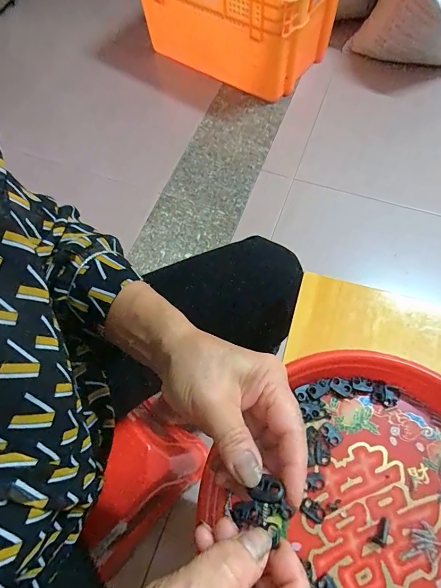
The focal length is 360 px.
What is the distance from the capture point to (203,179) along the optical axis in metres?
1.077

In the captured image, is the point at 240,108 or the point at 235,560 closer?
the point at 235,560

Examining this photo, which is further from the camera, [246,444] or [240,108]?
[240,108]

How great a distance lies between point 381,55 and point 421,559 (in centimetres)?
157.2

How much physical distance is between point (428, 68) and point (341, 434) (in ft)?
5.162

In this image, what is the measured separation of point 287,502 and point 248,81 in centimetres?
128.0

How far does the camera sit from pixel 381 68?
1.365 metres

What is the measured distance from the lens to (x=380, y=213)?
117.3cm

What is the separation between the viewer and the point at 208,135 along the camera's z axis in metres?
1.164

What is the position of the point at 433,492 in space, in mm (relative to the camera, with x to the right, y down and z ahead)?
(161, 150, 273)

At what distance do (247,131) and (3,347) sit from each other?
1.106 metres

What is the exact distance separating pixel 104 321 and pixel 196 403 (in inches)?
4.95

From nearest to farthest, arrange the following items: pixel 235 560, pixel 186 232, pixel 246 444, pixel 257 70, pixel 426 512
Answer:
pixel 235 560 → pixel 246 444 → pixel 426 512 → pixel 186 232 → pixel 257 70

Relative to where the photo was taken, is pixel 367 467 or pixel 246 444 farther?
pixel 367 467

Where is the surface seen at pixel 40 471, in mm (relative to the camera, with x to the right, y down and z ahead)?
(-114, 112, 229)

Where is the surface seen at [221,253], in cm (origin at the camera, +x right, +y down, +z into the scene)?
(0.1, -5.3, 46.0)

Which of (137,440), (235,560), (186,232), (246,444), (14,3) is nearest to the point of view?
(235,560)

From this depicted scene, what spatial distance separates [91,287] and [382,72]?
156.5 centimetres

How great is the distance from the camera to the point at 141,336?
0.271 metres

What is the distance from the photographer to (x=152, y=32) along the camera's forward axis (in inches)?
48.92

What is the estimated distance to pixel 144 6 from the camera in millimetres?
1171

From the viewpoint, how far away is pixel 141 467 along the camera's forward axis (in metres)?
0.492

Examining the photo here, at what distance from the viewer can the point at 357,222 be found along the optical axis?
4.141ft
